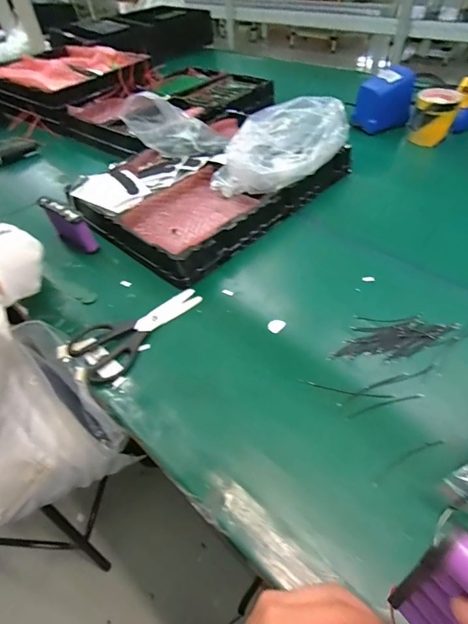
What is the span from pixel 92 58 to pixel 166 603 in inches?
65.69

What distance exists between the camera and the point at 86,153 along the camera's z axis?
1069mm

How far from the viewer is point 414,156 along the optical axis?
3.208ft

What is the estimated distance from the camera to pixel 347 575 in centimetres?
32.4

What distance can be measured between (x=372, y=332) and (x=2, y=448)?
0.571 meters

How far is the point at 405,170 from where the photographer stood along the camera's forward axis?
1.002 m

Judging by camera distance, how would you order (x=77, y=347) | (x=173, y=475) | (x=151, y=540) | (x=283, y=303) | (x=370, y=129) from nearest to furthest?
(x=173, y=475) < (x=77, y=347) < (x=283, y=303) < (x=370, y=129) < (x=151, y=540)

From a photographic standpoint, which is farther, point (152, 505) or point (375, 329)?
point (152, 505)

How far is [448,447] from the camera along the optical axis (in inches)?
15.45

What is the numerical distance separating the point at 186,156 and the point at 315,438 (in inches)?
23.76

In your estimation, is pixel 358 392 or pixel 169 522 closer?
pixel 358 392

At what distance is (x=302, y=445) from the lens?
0.412m

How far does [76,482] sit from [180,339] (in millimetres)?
326

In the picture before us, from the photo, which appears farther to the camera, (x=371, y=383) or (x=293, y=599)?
(x=371, y=383)

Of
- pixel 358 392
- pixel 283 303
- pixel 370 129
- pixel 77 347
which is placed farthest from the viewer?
pixel 370 129

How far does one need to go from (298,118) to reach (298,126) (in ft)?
0.049

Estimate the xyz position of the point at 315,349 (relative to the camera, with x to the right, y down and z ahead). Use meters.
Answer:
(0.107, 0.049, 0.490)

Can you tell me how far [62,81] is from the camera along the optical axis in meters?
1.073

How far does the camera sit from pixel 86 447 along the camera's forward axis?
0.600 m

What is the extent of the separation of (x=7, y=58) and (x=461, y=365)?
1715 millimetres

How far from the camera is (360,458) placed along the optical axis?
1.292 feet

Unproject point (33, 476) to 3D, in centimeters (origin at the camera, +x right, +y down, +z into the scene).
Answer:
(-31.4, 25.8, 58.4)

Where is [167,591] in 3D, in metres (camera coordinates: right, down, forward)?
(-0.174, 0.735, 0.980)
